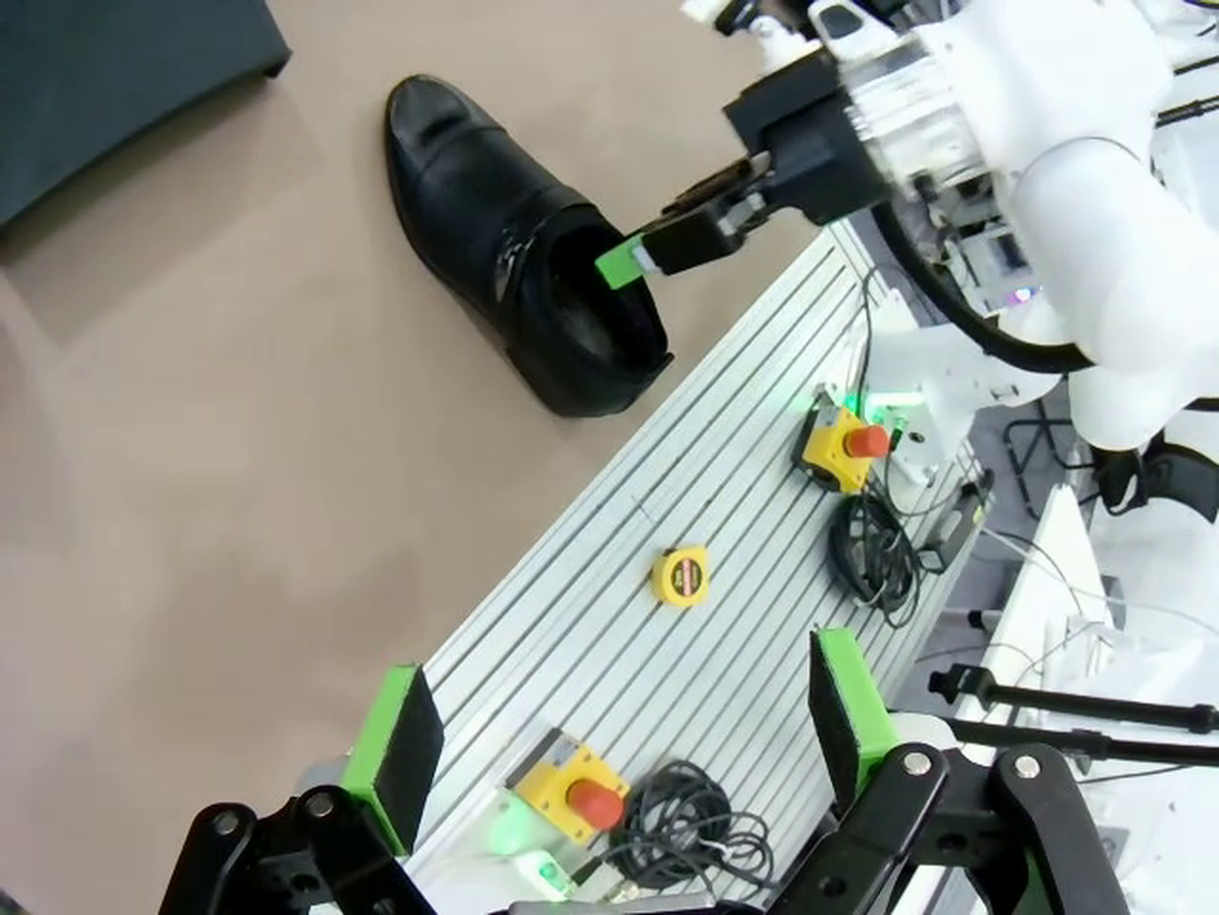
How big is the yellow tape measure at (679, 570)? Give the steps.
Actual span ≈ 6.0 cm
Endpoints: (679, 548), (679, 607)
Apparent span = 607 − 548 = 59 px
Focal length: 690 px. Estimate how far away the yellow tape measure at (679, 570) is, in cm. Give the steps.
Distance from the camera = focal length × actual span / apparent span = 690 × 6.0 / 59 = 70.2 cm
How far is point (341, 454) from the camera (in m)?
0.411
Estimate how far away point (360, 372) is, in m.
0.420
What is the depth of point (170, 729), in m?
0.338
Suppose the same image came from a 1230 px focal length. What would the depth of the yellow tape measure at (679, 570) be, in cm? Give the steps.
Distance from the camera = focal length × actual span / apparent span = 1230 × 6.0 / 59 = 125.1 cm
